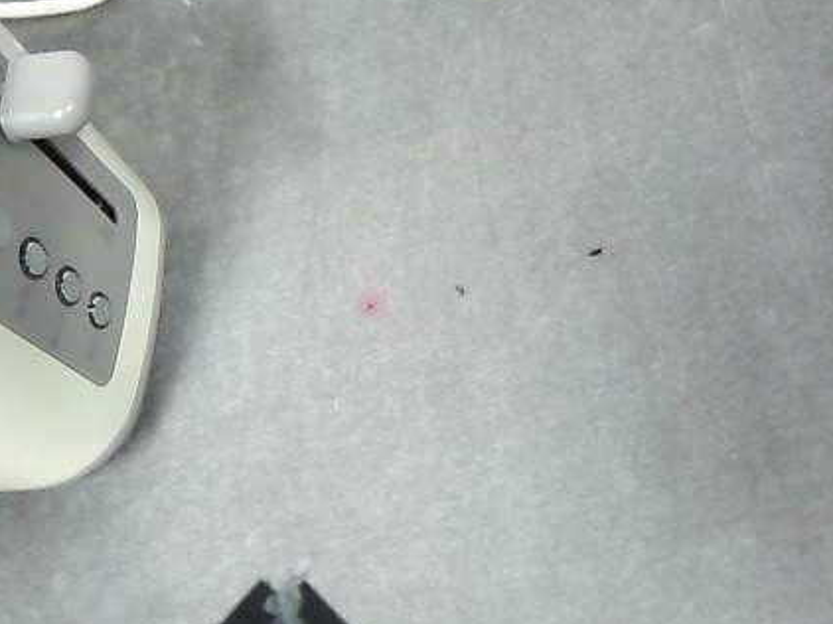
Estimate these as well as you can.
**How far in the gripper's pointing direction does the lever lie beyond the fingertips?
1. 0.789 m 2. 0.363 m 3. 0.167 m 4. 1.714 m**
3

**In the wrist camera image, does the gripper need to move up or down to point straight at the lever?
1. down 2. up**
2

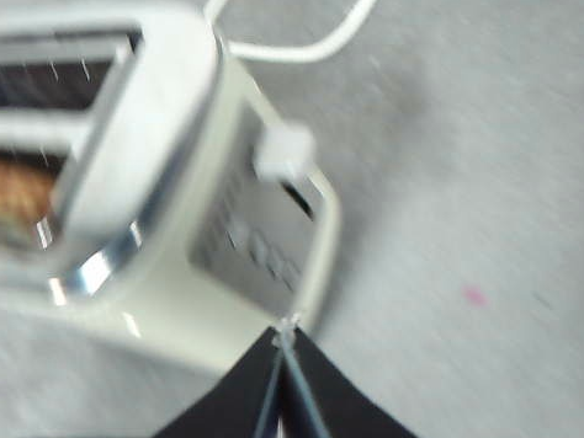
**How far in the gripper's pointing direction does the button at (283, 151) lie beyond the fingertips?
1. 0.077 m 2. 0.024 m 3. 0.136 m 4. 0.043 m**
3

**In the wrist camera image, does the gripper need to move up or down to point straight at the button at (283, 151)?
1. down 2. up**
2

